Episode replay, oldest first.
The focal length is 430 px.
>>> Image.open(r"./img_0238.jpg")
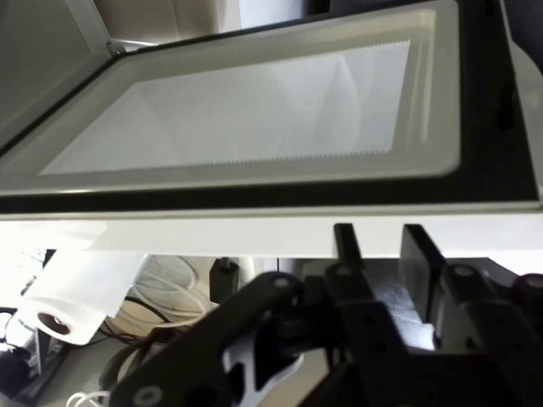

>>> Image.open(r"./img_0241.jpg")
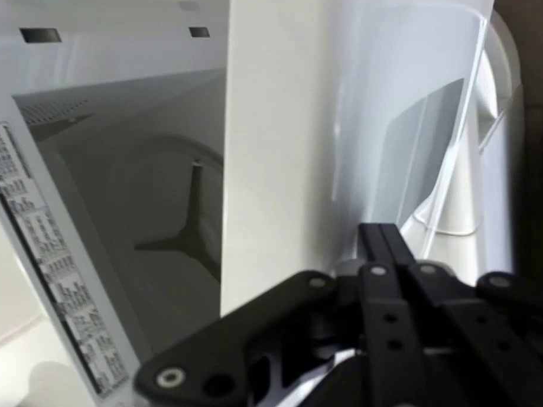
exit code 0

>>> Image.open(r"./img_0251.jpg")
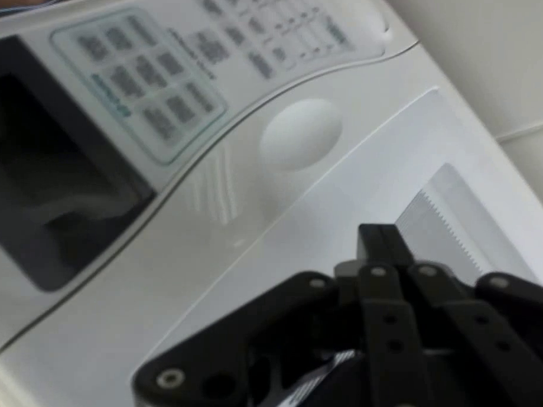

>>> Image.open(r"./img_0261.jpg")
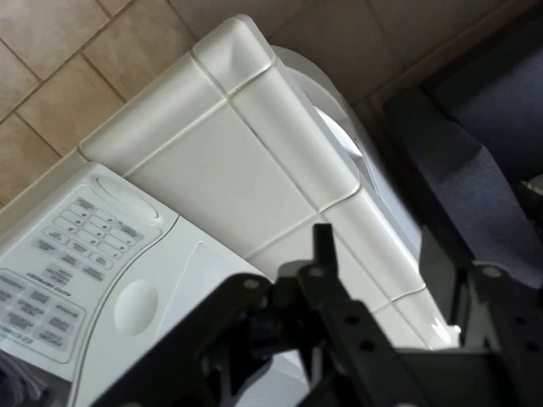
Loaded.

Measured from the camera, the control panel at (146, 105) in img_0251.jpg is 0.181 m away.
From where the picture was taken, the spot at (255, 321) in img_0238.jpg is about 0.103 m away.
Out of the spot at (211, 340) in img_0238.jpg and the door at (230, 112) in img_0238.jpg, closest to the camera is the spot at (211, 340) in img_0238.jpg.
